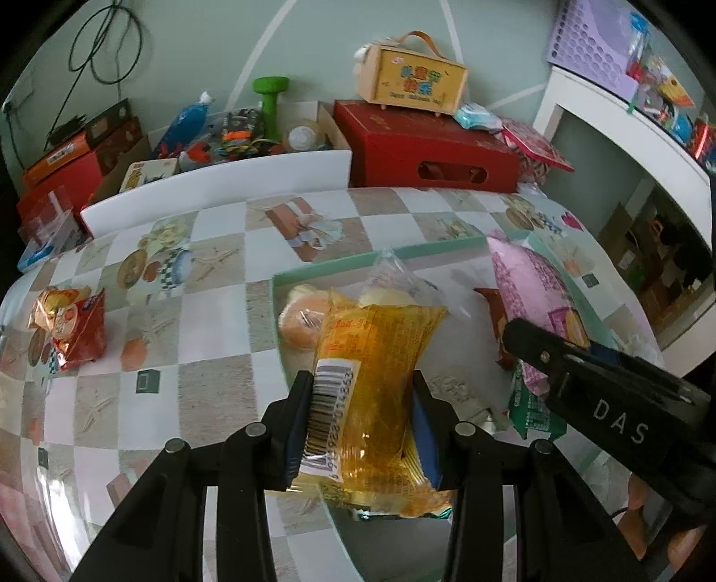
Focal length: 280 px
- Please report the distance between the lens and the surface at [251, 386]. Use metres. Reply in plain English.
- From where the picture was taken, the surface at [251, 386] is about 0.178 metres away.
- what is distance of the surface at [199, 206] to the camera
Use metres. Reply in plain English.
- The surface at [199, 206] appears at a camera distance of 0.299 metres.
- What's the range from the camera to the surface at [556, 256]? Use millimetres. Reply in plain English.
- The z-distance from the camera to the surface at [556, 256] is 290 millimetres.
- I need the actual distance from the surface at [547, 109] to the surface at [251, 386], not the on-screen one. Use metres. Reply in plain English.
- Measured point to point, the surface at [547, 109] and the surface at [251, 386] are 0.872 metres apart.
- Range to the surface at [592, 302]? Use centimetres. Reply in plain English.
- The surface at [592, 302] lies at roughly 24.9 centimetres from the camera.
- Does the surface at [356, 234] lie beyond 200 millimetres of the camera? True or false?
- true
